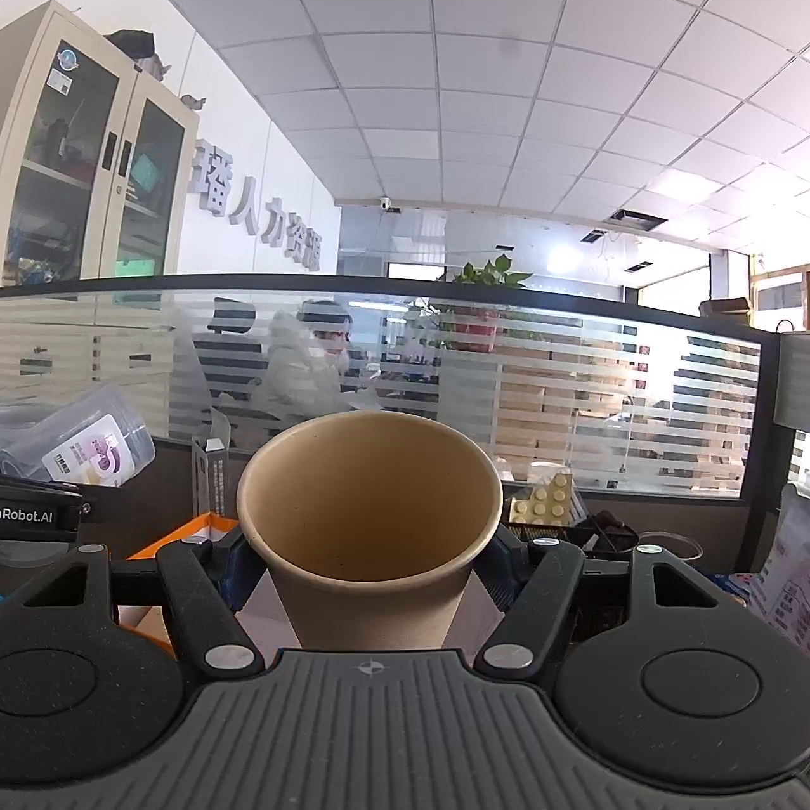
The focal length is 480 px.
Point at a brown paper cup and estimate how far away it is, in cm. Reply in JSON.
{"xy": [368, 517], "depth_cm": 14.7}
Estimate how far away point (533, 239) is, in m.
4.738
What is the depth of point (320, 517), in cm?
14.3
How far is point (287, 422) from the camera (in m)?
0.554
